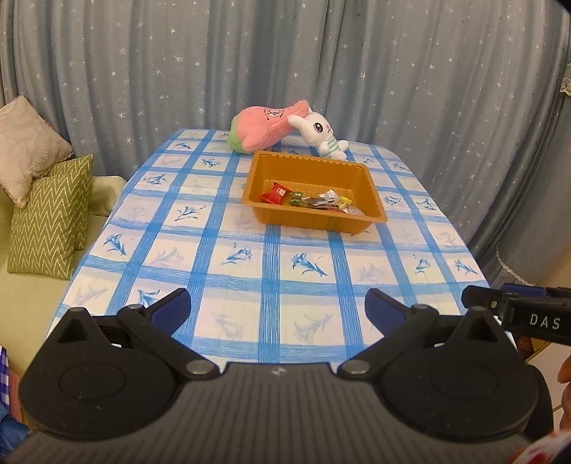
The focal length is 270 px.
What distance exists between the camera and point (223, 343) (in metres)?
0.322

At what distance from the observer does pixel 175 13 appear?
634mm

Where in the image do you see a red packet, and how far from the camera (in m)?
[276,193], 0.558 m

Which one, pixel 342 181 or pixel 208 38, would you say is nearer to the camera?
pixel 342 181

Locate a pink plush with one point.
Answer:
(264, 125)

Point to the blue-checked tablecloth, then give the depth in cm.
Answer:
[250,257], 44.7 cm

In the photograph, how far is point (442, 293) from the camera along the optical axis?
0.412 meters

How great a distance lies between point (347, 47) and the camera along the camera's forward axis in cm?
74.4

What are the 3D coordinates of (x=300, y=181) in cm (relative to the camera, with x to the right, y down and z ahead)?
(5.3, -10.6, 63.4)

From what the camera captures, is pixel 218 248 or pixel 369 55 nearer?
pixel 218 248

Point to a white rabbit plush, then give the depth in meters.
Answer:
[319,134], 0.673 meters

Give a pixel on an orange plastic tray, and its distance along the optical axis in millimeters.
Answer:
[364, 178], 584 millimeters

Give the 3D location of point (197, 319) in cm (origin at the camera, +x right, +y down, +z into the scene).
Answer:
(-11.3, 13.1, 34.3)

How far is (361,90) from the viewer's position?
796 millimetres

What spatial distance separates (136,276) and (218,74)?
0.747m

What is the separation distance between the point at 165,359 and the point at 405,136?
3.692 feet

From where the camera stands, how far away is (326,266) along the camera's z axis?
0.448 meters

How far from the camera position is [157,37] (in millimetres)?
686

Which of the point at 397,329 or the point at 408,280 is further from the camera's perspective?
the point at 408,280

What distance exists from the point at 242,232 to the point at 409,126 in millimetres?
845

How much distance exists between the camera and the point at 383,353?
0.211 feet

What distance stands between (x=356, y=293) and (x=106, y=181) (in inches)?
39.20
